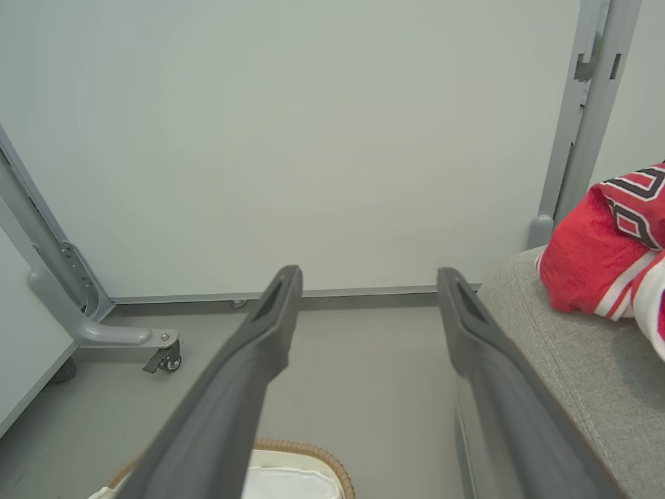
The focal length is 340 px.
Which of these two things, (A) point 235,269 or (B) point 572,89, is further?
(A) point 235,269

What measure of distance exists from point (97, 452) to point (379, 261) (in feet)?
2.002

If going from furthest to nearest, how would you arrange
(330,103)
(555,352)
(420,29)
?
1. (330,103)
2. (420,29)
3. (555,352)

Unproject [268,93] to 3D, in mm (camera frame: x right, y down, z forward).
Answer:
(-101, -249, 545)

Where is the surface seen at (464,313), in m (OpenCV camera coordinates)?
(0.034, 0.016, 0.084)

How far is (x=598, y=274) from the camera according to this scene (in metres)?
0.243

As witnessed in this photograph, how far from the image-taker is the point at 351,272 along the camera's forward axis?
2.366 ft

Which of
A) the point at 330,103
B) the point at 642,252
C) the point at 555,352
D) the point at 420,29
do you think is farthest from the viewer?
the point at 330,103

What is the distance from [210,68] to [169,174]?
0.210 metres

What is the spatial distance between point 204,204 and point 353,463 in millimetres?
522

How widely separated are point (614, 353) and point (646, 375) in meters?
0.024

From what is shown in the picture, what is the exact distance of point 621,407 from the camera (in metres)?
0.203

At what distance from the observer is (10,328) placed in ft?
1.952

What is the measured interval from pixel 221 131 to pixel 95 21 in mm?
230

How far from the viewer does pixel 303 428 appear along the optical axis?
0.578 meters

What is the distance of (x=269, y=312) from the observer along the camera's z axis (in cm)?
9.0

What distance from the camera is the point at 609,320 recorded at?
0.251m

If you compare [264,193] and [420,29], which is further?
[264,193]

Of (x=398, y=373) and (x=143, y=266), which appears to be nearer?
(x=398, y=373)

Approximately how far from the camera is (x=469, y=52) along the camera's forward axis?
482mm

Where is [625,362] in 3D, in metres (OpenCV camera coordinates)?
(0.208, 0.081, 0.221)

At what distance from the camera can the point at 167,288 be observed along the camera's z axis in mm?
798

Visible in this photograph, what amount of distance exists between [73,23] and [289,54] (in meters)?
0.331
